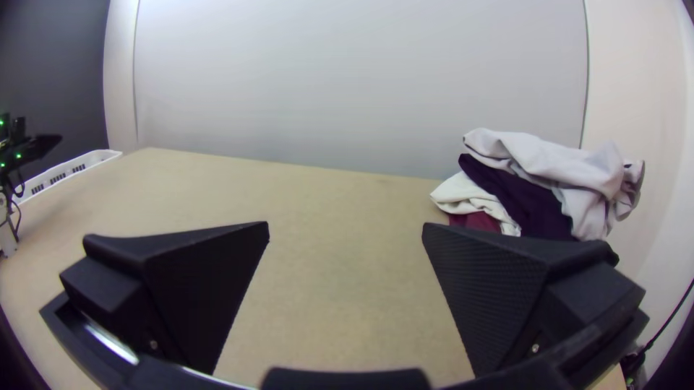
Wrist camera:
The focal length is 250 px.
Prompt: Which is the closer of the two, point (x=463, y=191) or point (x=425, y=347)?
Response: Looks like point (x=425, y=347).

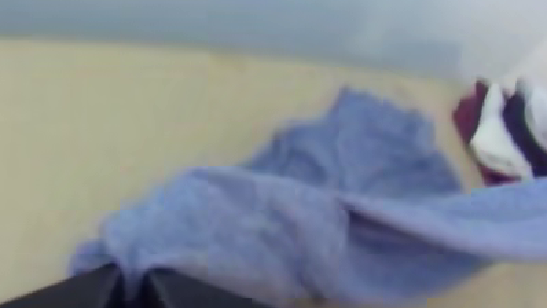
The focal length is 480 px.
Prompt: Which is the closer of the two, point (x=151, y=98) or point (x=454, y=145)?
Response: Looks like point (x=151, y=98).

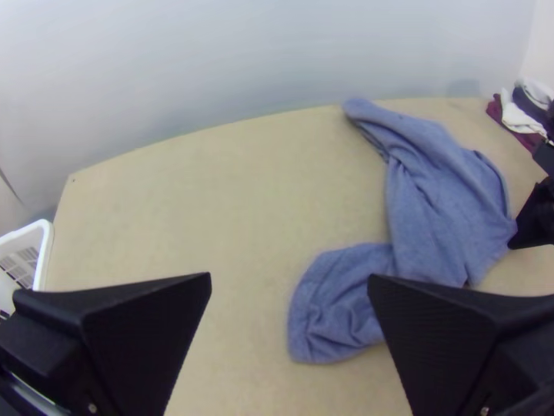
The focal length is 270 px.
Prompt: Which is the closer of the two, point (x=153, y=243) or point (x=101, y=192)?
Response: Looks like point (x=153, y=243).

